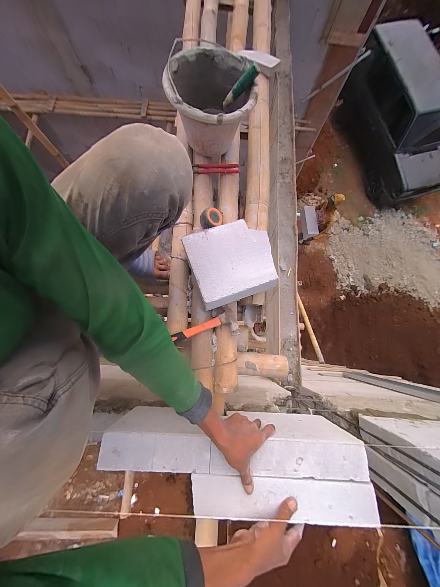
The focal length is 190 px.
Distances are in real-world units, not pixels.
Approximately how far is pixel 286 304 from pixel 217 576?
3.468ft

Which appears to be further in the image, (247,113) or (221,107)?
(221,107)

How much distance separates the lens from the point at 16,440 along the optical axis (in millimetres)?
159

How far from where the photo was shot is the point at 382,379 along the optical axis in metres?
1.155

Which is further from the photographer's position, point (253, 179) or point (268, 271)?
point (253, 179)

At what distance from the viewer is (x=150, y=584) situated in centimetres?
24.6

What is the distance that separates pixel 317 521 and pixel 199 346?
0.434 metres

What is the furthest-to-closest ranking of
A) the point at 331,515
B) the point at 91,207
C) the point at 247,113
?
1. the point at 247,113
2. the point at 331,515
3. the point at 91,207

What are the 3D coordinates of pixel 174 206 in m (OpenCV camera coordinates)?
(-0.066, -0.127, 0.282)

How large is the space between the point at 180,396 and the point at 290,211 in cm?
136.6

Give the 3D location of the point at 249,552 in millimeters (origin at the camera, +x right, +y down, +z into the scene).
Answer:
(51, 445, 330)

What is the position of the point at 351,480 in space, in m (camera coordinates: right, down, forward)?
(0.288, 0.408, 0.419)

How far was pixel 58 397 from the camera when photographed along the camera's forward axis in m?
0.207

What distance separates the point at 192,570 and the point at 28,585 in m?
0.220

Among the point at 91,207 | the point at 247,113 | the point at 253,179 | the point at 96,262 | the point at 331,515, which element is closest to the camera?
the point at 96,262

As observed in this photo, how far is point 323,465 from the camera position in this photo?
427 mm

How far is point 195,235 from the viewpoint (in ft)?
1.691

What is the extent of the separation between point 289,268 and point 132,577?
1258 millimetres

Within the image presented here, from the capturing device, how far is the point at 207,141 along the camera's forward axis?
1.929 feet

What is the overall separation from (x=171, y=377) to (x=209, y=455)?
9.90 inches

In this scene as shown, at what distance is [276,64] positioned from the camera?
69.6cm

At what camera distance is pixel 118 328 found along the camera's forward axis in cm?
27.1

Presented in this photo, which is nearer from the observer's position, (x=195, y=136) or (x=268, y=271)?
(x=268, y=271)
